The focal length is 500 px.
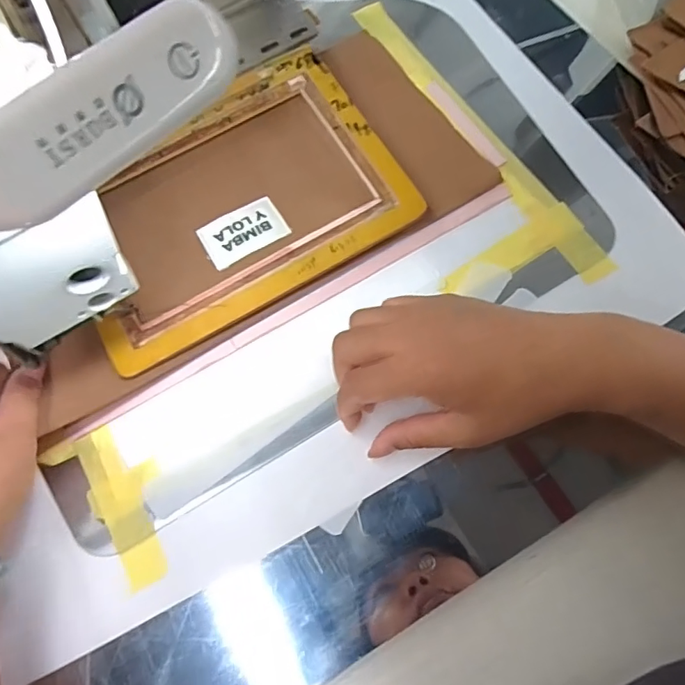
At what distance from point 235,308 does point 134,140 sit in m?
0.171

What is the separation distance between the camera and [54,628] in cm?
27.9

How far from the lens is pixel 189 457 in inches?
12.33

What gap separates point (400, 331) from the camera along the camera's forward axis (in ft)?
0.889

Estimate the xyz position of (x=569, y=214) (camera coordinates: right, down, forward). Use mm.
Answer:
(158, -89, 346)

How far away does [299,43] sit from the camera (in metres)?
0.377

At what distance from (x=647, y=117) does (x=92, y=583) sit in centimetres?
48.2

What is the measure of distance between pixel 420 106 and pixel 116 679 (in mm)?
429

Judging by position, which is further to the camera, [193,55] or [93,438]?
[93,438]

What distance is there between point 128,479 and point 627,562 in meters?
0.305

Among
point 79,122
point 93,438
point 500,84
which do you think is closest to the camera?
point 79,122

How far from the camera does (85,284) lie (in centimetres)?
23.7

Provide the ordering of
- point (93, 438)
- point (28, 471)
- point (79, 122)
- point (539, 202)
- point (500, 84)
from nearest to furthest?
point (79, 122) → point (28, 471) → point (93, 438) → point (539, 202) → point (500, 84)

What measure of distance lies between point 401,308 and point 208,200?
178 mm

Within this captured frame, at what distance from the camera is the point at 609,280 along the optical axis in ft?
1.073

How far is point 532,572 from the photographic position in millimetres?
287

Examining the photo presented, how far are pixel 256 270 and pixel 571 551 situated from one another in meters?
0.260

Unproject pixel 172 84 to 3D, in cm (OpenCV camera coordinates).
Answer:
(-5.2, -7.9, 15.3)

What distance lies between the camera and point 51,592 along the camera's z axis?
28.6 cm

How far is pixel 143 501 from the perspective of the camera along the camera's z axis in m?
0.305

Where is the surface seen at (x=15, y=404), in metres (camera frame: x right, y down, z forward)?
(-0.189, 0.036, 0.287)

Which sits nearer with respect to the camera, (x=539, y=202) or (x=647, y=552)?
(x=647, y=552)
